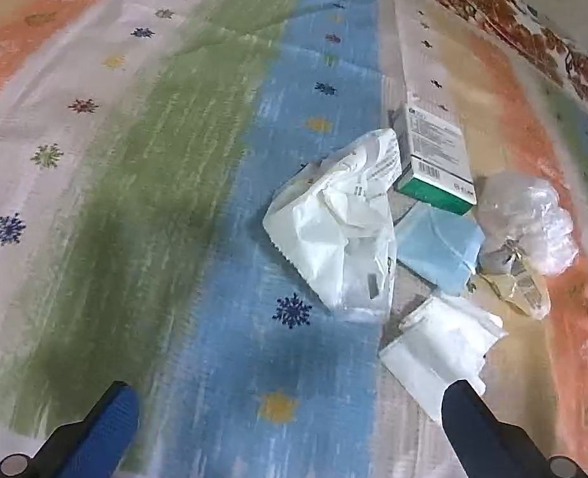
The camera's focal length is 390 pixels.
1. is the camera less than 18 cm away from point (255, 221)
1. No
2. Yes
1. No
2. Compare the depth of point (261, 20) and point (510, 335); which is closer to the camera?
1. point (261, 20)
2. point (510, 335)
2. point (510, 335)
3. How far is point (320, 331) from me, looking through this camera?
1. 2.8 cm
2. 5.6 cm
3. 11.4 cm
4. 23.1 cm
4. 23.1 cm
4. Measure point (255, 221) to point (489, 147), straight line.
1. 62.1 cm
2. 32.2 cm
2. 32.2 cm
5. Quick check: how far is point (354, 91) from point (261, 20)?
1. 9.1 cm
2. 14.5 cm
2. 14.5 cm
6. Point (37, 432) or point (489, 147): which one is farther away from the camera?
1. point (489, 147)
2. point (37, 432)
1. point (489, 147)
